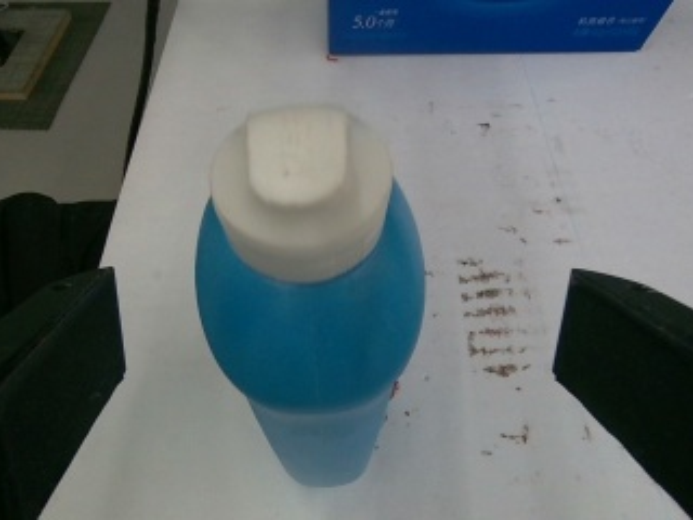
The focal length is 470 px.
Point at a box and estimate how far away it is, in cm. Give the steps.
Position in the image: (494, 24)
Edges: (328, 28), (655, 28)
Apparent size = 655 - 328 = 327 px
Physical size: about 24.4 cm
Depth = focal length * physical size / apparent size = 470 * 24.4 / 327 = 35.1 cm
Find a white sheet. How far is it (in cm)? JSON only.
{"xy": [618, 183], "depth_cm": 30.5}
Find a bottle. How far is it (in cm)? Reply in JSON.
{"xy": [312, 315], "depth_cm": 8.8}
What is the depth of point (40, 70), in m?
1.438
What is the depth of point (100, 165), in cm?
124.5
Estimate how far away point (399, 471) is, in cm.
22.7
